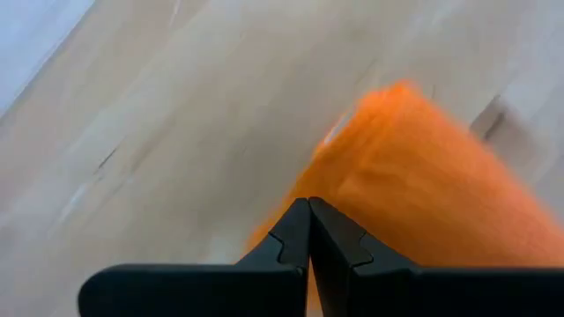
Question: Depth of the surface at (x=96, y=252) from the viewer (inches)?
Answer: 5.0 inches.

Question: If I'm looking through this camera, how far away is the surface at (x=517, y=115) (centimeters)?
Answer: 13.9 centimeters.

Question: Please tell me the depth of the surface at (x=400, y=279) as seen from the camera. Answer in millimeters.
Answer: 40 millimeters.

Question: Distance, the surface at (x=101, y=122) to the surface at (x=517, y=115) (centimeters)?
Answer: 19.8 centimeters.

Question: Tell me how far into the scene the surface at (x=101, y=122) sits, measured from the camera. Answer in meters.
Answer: 0.128 meters.

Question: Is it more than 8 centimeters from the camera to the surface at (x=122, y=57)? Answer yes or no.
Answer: Yes.

